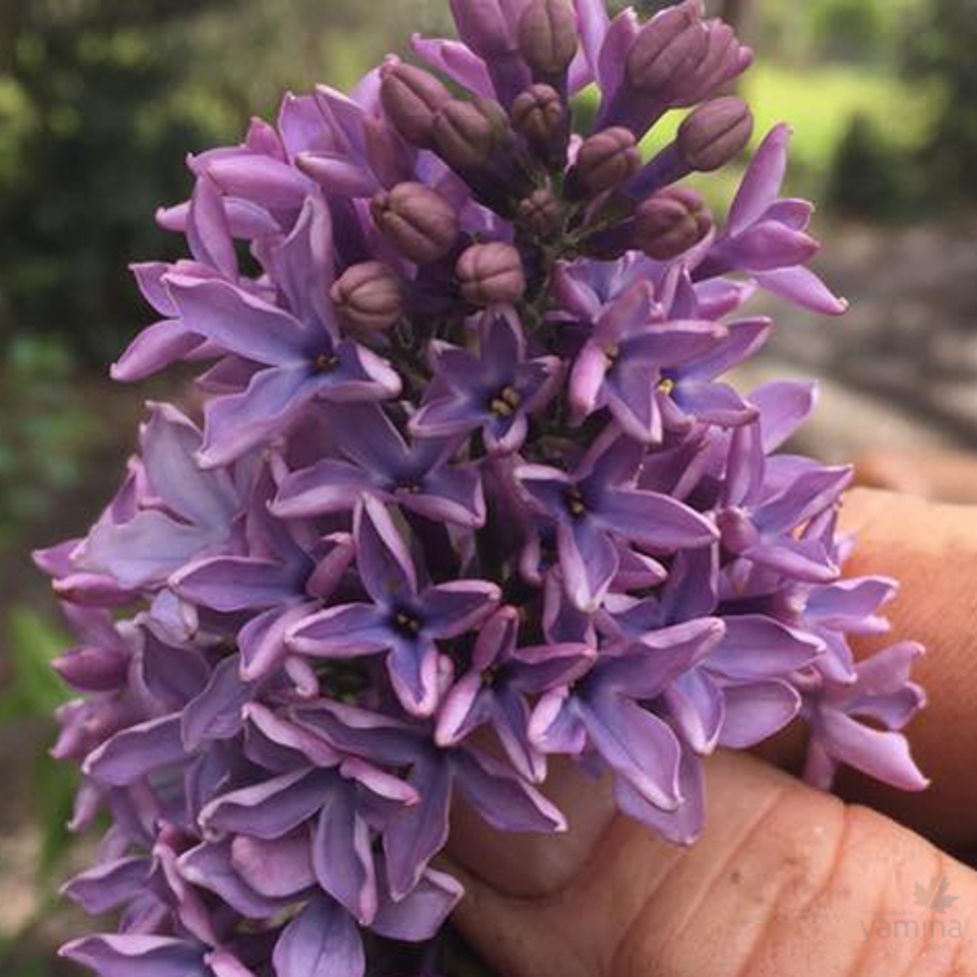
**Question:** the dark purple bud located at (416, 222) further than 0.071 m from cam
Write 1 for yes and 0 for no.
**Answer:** 1

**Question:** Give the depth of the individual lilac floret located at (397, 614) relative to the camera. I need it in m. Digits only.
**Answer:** 0.172

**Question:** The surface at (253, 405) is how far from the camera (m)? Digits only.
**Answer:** 0.170

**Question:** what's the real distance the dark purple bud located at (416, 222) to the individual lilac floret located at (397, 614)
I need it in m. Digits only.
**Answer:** 0.031

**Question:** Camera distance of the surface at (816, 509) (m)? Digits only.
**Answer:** 0.184

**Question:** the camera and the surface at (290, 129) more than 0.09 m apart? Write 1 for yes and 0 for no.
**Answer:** 1

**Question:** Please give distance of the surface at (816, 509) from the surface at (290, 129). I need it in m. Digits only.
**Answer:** 0.054

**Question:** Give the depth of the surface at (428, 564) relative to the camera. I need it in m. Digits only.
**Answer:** 0.180

